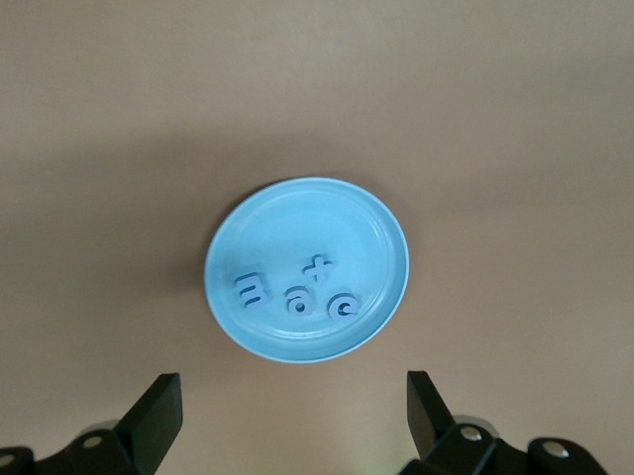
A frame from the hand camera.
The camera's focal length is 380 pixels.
what is distance of the point at (247, 411) to the camera
Measure in cm. A rough figure will do. ~44 cm
Which object, the point at (90, 108) or the point at (192, 242), has more distance to the camera? the point at (192, 242)
I want to know how far the point at (109, 297) is from the camera. Measure in cm. A rough figure will do. ~37 cm
